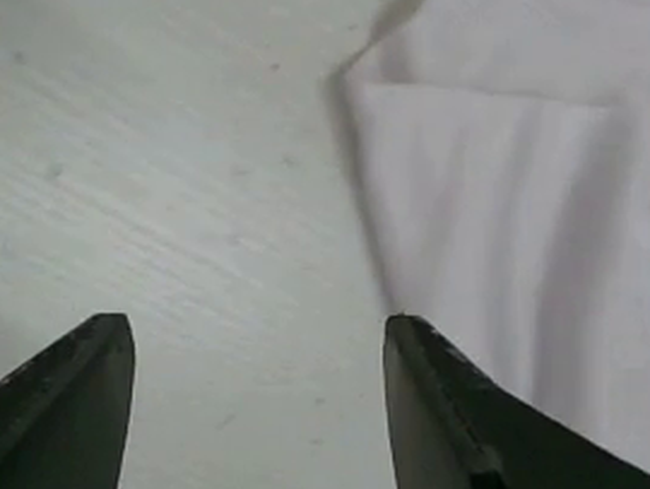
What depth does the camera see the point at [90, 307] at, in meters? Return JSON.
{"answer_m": 0.207}
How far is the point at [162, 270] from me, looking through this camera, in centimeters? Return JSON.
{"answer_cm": 21.8}
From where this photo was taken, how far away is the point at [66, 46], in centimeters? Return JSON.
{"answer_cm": 20.2}
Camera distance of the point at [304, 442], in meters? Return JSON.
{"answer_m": 0.243}
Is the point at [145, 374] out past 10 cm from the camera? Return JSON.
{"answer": true}
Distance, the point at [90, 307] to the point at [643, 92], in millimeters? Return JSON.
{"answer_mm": 212}
